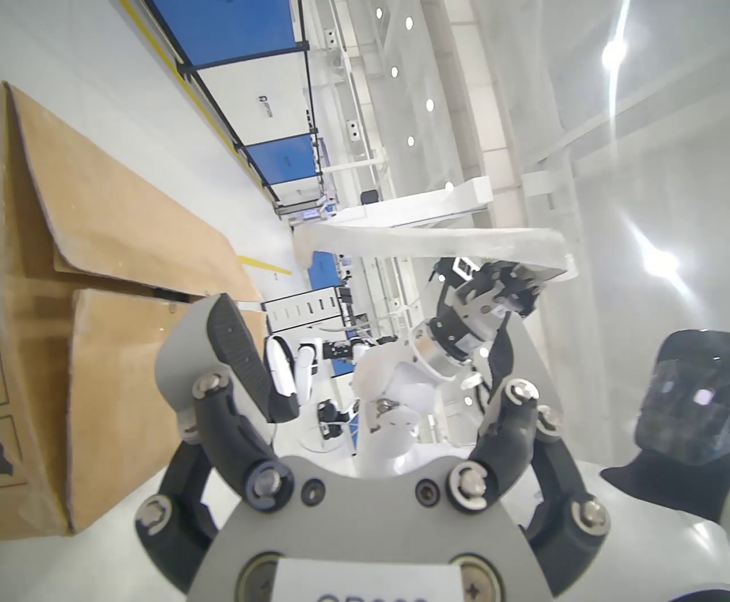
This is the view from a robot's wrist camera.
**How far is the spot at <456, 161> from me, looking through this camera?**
about 676.4 centimeters

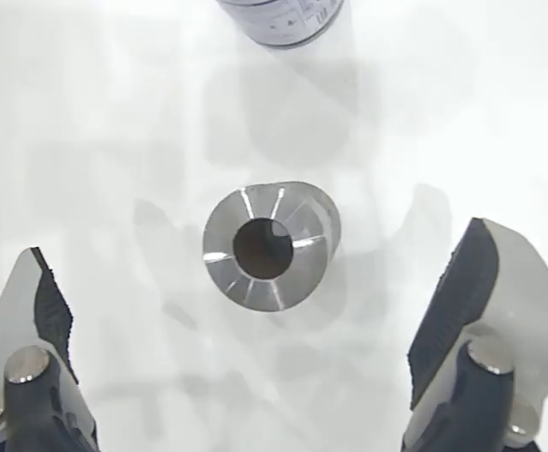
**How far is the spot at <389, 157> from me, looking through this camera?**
about 15.9 centimeters

